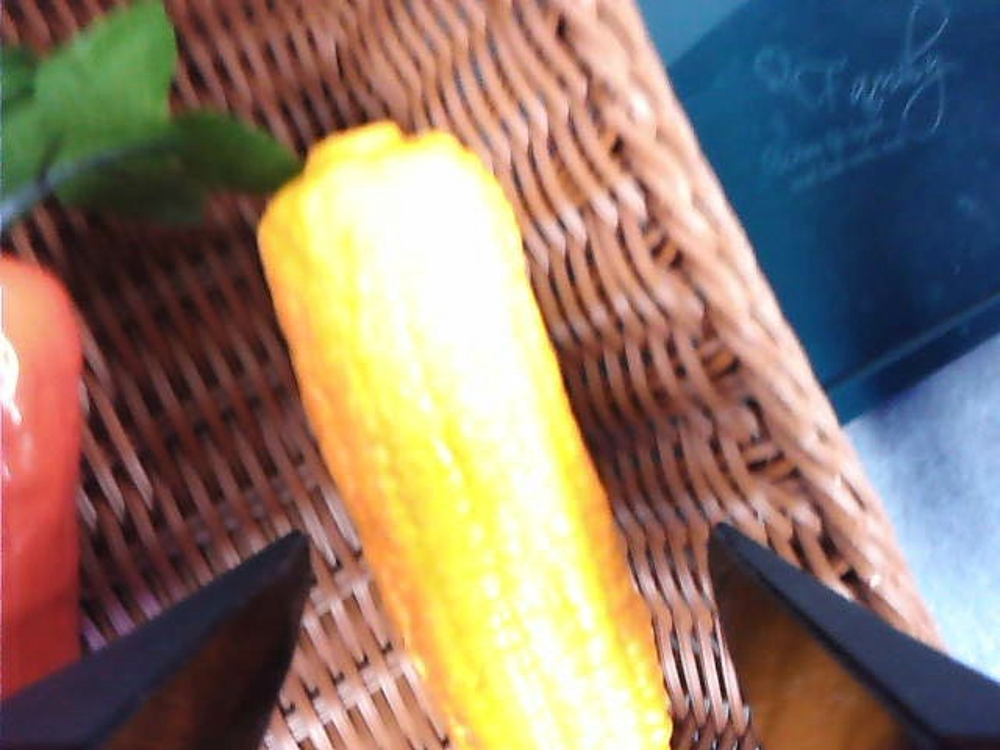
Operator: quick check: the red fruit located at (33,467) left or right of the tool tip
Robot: left
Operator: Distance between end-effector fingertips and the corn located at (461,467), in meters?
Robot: 0.019 m
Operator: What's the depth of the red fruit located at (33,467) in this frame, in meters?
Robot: 0.107 m
